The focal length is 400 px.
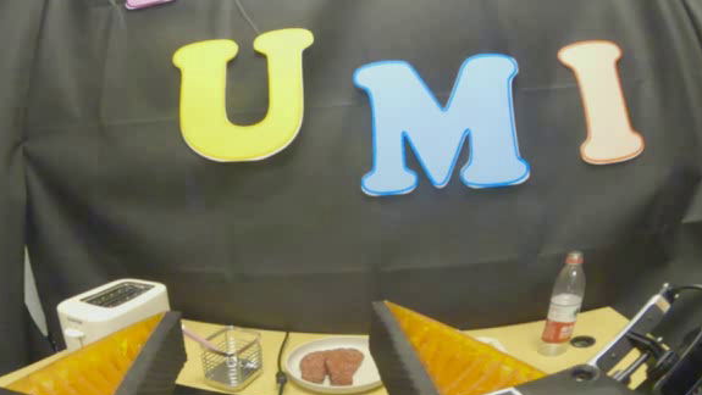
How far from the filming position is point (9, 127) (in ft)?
2.491

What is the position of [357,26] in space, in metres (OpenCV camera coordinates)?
(0.030, -0.445, 0.827)

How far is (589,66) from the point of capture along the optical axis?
78.6 cm

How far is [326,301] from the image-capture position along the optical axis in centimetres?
86.0

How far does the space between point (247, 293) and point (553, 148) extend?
79.7cm

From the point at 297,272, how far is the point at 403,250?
24.0 cm

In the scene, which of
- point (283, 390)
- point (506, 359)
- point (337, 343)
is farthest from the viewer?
point (337, 343)

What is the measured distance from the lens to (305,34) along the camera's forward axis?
821 millimetres

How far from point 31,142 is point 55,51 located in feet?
1.071

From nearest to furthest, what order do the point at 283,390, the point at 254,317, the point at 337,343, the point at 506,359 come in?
1. the point at 506,359
2. the point at 283,390
3. the point at 337,343
4. the point at 254,317

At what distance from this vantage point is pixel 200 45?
2.740 ft

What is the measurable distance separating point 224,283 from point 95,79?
0.720 meters

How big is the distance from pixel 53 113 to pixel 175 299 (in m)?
0.682

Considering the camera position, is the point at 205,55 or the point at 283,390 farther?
the point at 205,55

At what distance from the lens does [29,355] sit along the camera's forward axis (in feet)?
2.481

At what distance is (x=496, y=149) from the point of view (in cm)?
82.2

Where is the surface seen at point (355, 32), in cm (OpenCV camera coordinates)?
(2.5, -42.7, 82.7)

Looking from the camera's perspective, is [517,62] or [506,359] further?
[517,62]

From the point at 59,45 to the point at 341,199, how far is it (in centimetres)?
97.2

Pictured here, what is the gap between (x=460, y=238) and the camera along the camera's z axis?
0.833 m

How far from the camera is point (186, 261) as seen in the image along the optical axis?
87.1 cm

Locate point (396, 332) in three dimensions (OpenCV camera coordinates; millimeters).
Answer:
(18, 56, 134)

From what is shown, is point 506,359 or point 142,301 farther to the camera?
point 142,301
